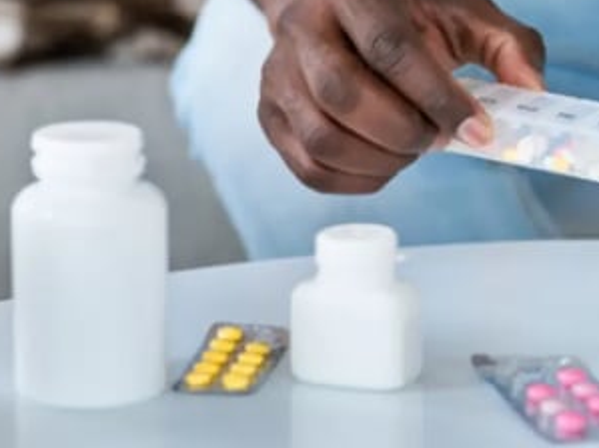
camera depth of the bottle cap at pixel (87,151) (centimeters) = 120
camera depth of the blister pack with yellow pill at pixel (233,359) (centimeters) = 126
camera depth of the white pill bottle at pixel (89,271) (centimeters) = 122
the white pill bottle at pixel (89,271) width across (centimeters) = 6
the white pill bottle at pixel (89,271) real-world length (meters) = 0.11
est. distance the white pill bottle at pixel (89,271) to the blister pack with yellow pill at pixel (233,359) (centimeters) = 8
